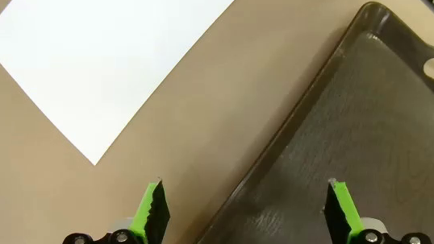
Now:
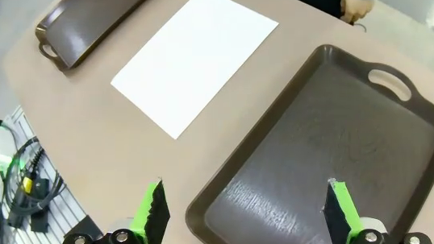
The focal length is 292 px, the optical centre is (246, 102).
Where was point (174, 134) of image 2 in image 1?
[93, 156]
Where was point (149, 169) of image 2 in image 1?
[58, 220]
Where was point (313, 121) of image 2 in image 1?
[350, 137]
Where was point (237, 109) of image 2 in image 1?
[215, 107]
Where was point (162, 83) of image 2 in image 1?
[66, 43]
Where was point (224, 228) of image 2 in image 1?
out of view
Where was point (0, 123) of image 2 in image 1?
out of view
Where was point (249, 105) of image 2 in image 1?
[238, 101]
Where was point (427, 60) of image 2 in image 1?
hidden
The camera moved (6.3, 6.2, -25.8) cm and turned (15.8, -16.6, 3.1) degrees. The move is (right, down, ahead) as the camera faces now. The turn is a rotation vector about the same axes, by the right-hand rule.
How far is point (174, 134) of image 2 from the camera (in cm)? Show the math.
In image 1: (93, 156)
Lens distortion: too large to triangulate
Estimated depth: about 49.6 cm
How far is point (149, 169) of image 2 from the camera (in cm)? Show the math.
In image 1: (58, 220)
Lens distortion: too large to triangulate
Estimated depth: about 47.3 cm
